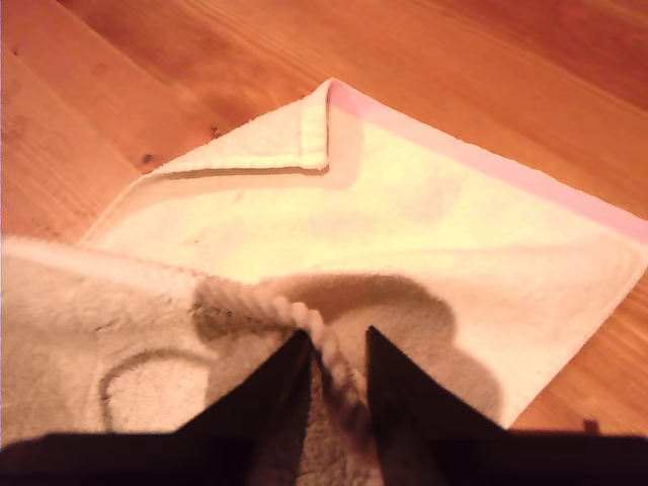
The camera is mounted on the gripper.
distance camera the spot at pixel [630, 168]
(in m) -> It's 0.212 m away.
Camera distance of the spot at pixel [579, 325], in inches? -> I'd estimate 7.1 in.
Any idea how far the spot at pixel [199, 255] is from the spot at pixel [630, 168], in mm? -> 203 mm
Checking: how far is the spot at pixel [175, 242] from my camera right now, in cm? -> It's 22.2 cm away.
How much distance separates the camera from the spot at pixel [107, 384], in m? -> I'd estimate 0.192 m.
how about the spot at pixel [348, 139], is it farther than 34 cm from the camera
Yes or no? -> No
